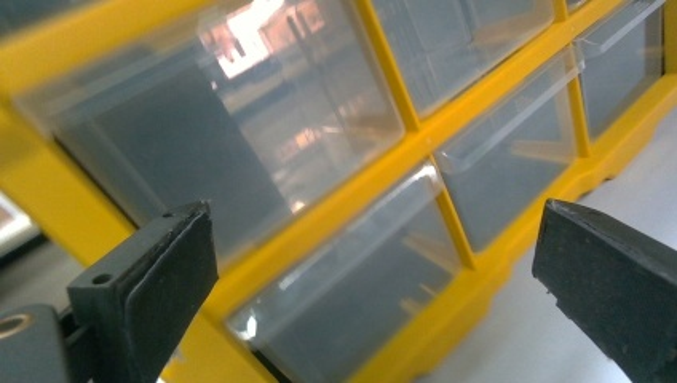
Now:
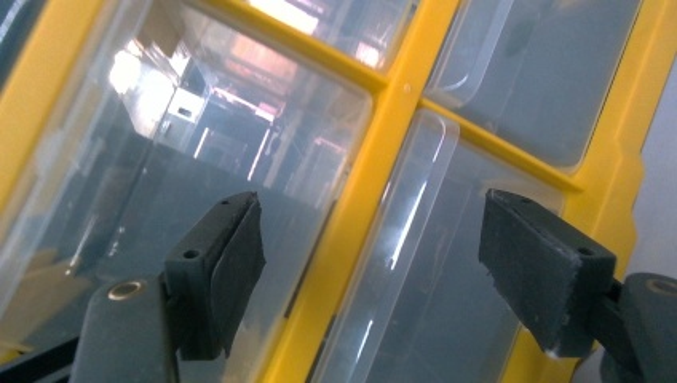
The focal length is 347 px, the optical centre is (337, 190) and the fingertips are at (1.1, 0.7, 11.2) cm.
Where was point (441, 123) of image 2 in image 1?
[430, 181]
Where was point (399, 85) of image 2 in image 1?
[425, 137]
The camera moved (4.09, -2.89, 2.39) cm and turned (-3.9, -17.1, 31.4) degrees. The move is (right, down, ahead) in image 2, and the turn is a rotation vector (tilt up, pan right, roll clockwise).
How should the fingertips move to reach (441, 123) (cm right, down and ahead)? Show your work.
In image 1: (430, 181)
Lens distortion: small
Without the rotation = (430, 181) rotated by (3.9, 17.1, -31.4) degrees = (521, 71)
Shift in x = 521 - 441 = 80 px
Pixels from centre = 521 - 337 = 184 px
Depth = (focal length * move right - pixels from centre * move ahead) / shift = (347 * 4.09 - 184 * 2.39) / 80 = (1419.23 - 439.76) / 80 = 979.47 / 80 = 12.2 cm
Right of the camera = (x - centre x) * depth / focal length = (441 - 337) * 12.2 / 347 = 3.7 cm
Down from the camera = (y - centre y) * depth / focal length = (123 - 190) * 12.2 / 347 = -2.4 cm
From the fingertips = (right, down, depth) - fingertips = (3.7, -2.4, 12.2) - (1.1, 0.7, 11.2) = (2.6, -3.1, 1.0) cm
Between the fingers? no
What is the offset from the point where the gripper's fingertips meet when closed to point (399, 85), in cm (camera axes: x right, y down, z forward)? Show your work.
In image 1: (425, 137)
Lens distortion: small
Without the rotation = (425, 137) rotated by (3.9, 17.1, -31.4) degrees = (489, 32)
Shift in x = 489 - 399 = 90 px
Pixels from centre = 489 - 337 = 152 px
Depth = (focal length * move right - pixels from centre * move ahead) / shift = (347 * 4.09 - 152 * 2.39) / 90 = (1419.23 - 363.28) / 90 = 1055.95 / 90 = 11.7 cm
Right of the camera = (x - centre x) * depth / focal length = (399 - 337) * 11.7 / 347 = 2.1 cm
Down from the camera = (y - centre y) * depth / focal length = (85 - 190) * 11.7 / 347 = -3.5 cm
From the fingertips = (right, down, depth) - fingertips = (2.1, -3.5, 11.7) - (1.1, 0.7, 11.2) = (1.0, -4.2, 0.5) cm
Between the fingers? no
